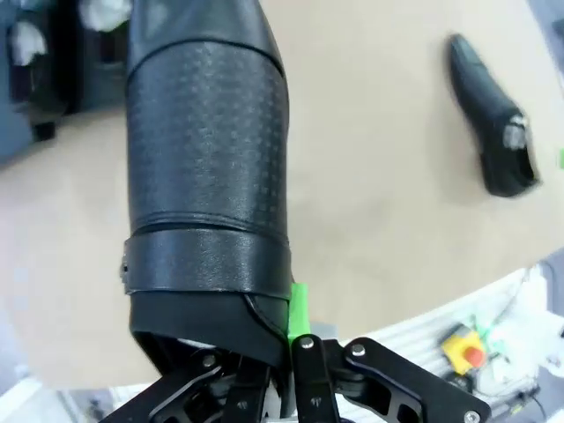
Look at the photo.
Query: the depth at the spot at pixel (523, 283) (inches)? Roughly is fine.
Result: Its depth is about 24 in.
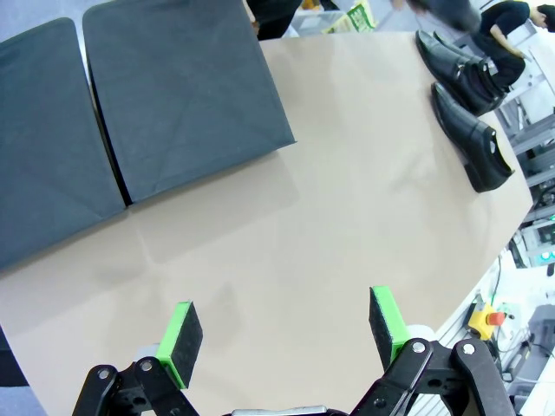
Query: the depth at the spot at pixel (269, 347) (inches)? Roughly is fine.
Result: Its depth is about 15 in.
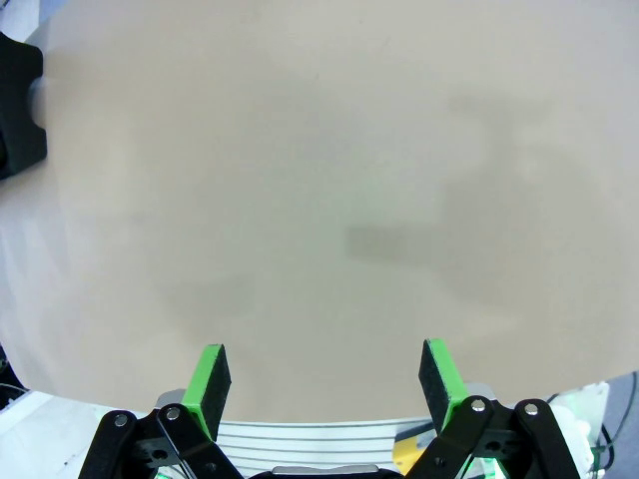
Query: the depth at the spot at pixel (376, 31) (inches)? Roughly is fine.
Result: Its depth is about 10 in.
